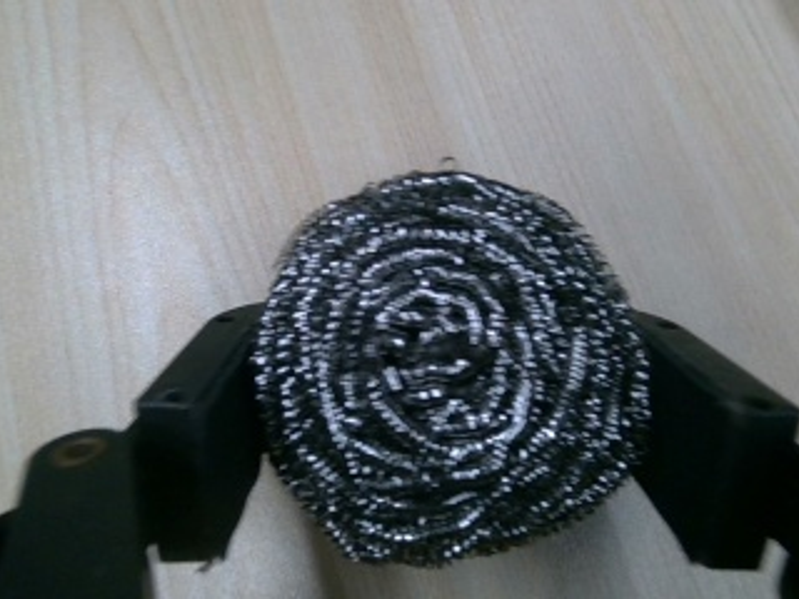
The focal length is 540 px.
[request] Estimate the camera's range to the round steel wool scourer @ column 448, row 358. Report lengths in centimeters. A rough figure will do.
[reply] Approximately 7 centimeters.
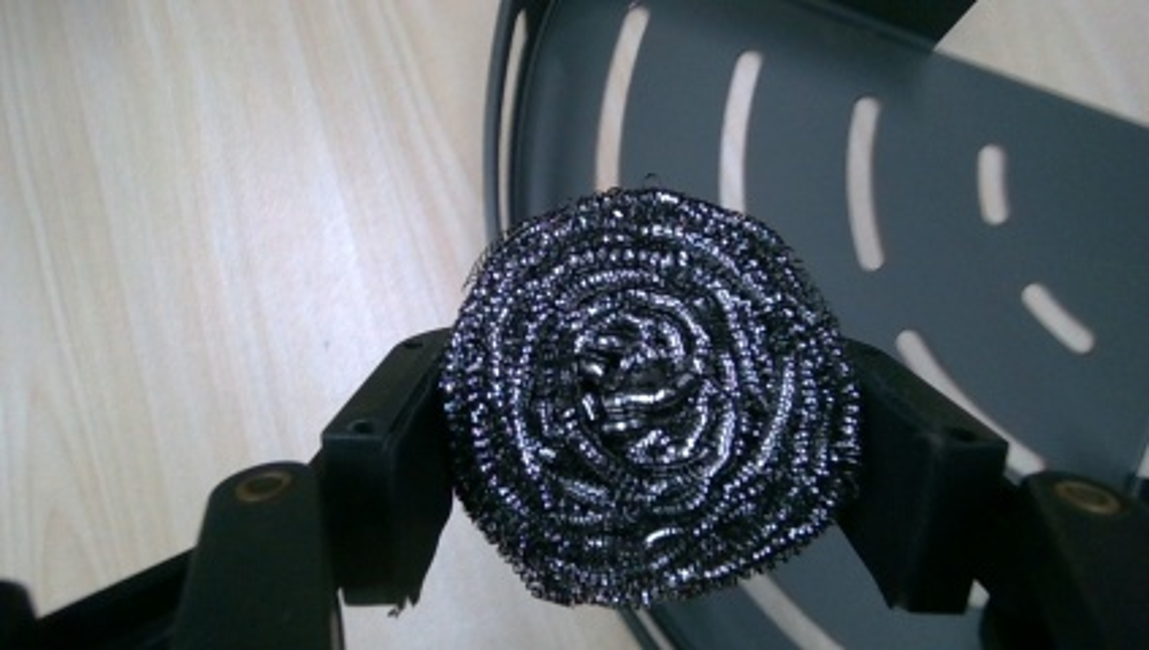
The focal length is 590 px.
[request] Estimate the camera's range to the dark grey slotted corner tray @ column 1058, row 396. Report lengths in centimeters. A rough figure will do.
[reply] Approximately 17 centimeters.
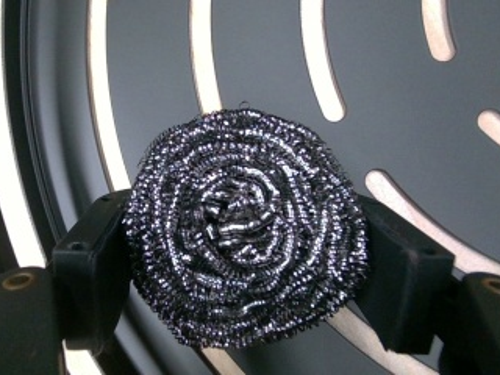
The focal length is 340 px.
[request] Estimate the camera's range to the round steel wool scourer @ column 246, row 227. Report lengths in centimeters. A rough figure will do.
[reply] Approximately 7 centimeters.
